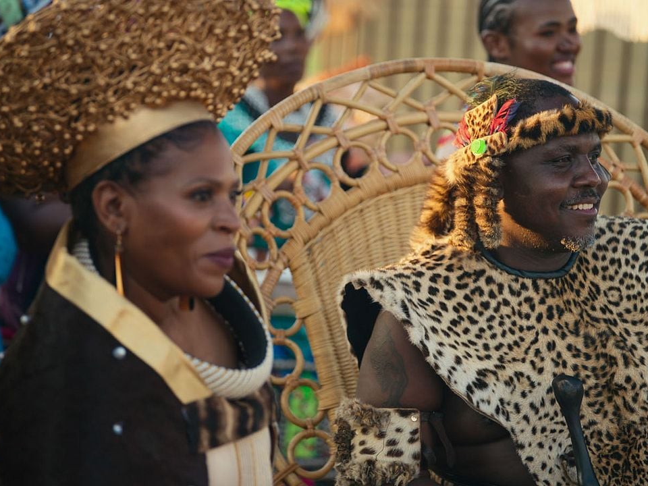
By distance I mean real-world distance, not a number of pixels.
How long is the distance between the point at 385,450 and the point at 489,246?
25.2 inches

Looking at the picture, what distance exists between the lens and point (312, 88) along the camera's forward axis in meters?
3.07

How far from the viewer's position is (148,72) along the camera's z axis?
1.89 m

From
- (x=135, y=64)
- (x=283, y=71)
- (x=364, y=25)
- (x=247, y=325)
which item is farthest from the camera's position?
(x=364, y=25)

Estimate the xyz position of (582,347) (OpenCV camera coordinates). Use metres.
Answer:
(0.70, 0.28, 2.70)

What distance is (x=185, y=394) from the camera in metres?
1.91

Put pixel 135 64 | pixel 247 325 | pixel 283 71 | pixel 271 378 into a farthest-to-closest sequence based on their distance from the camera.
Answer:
pixel 283 71 > pixel 271 378 > pixel 247 325 > pixel 135 64

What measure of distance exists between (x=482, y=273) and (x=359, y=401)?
510 mm

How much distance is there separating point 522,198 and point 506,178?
75 mm

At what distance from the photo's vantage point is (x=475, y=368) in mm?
2595

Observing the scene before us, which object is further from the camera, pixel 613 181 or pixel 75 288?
pixel 613 181

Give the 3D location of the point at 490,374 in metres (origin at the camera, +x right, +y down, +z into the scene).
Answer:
(0.43, 0.34, 2.61)

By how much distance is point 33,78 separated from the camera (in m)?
1.82

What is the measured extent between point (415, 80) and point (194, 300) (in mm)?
1341

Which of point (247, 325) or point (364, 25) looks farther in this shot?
point (364, 25)

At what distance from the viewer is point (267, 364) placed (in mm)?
2134

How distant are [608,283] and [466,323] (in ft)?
1.52

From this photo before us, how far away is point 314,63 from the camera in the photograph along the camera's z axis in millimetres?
7863

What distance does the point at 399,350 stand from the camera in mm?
2559

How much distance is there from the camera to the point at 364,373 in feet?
8.35

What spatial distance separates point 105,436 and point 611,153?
211 centimetres

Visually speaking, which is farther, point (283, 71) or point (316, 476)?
point (283, 71)

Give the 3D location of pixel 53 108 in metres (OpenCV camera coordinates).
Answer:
(-0.49, -0.24, 1.85)
